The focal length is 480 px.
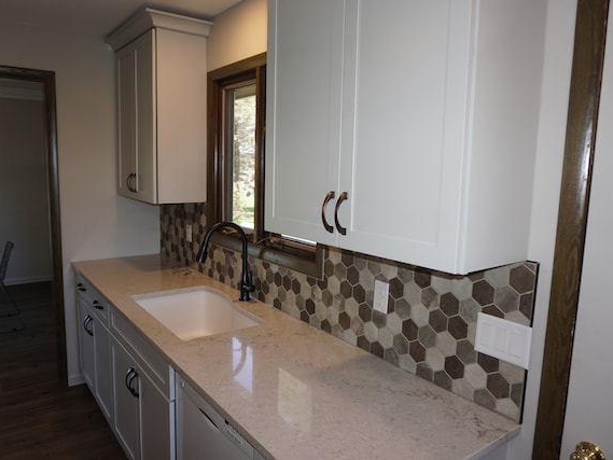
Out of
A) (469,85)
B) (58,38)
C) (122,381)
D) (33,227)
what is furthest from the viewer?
(33,227)

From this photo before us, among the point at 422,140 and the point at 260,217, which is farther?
the point at 260,217

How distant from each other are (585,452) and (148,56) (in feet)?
8.22

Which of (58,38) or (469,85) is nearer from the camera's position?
(469,85)

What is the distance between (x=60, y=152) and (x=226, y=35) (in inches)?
52.3

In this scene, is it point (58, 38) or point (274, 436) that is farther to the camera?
point (58, 38)

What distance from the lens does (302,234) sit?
4.83ft

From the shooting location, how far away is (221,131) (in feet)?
8.56

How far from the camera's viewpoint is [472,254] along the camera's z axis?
1.03 meters

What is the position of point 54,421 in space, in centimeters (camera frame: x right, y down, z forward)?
(-144, 110, 273)

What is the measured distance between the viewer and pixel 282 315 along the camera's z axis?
6.84ft

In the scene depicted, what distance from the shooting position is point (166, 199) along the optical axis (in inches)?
102

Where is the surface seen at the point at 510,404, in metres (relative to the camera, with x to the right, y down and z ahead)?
(0.54, 0.46, 1.26)

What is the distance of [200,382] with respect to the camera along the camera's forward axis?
144 cm

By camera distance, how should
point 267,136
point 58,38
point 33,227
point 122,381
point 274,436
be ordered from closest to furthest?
1. point 274,436
2. point 267,136
3. point 122,381
4. point 58,38
5. point 33,227

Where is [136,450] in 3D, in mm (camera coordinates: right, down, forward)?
(-757, 982, 2116)

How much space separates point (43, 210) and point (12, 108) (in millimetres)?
1230

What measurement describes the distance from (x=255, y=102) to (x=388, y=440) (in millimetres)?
1660

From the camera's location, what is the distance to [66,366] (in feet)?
10.3

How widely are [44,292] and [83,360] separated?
288cm

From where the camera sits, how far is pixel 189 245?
2.98 m

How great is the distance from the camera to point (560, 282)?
114 cm

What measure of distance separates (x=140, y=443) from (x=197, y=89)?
1.79 metres
